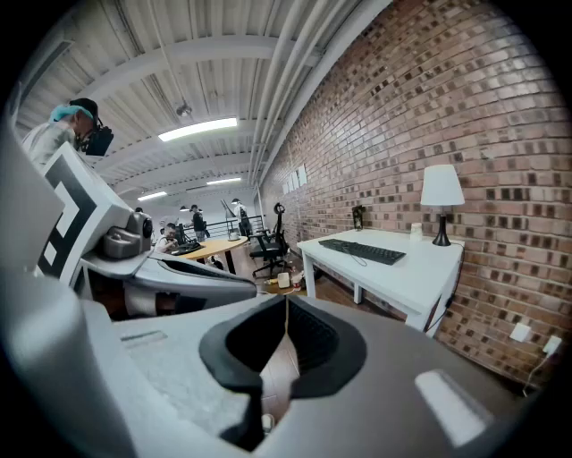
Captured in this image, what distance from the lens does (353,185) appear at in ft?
3.587

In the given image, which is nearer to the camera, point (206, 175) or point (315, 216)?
point (315, 216)

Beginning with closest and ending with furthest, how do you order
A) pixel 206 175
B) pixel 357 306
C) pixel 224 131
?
pixel 357 306 < pixel 224 131 < pixel 206 175

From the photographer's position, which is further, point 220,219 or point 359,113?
point 220,219

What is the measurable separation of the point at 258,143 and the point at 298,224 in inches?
80.04

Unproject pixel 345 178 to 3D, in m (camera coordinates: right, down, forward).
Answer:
(0.550, -0.451, 1.163)

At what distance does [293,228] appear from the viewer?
2.770m

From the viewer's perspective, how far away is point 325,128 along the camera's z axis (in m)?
1.237

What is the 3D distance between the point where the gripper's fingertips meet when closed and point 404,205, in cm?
97.5

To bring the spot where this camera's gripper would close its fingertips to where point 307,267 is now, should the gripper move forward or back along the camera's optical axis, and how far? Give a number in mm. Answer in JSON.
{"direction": "forward", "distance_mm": 834}

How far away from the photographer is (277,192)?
347.7cm

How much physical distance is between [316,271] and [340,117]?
6.304 feet

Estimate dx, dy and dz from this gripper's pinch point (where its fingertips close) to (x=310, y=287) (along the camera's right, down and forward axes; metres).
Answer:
(0.191, 0.412, 0.865)

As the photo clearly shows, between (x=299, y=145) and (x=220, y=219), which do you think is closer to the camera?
(x=299, y=145)

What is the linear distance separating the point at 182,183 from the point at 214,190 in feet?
4.365

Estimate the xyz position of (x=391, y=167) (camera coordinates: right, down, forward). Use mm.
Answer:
(695, -393, 724)

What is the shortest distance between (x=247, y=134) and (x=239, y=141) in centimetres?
89.4

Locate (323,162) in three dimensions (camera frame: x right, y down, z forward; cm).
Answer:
(42.5, -73.1, 141.9)

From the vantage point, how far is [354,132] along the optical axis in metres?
0.926

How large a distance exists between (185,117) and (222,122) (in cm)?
106.7

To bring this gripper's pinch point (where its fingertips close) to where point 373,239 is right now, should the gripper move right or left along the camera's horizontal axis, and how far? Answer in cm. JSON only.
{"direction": "right", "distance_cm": 53.7}

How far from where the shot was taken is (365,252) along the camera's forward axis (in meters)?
0.521

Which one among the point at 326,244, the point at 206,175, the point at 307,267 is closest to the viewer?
the point at 326,244

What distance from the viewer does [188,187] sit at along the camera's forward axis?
14.079ft

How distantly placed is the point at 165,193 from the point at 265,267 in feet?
16.424

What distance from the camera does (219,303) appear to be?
3.03 inches

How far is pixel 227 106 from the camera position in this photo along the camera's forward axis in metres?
1.831
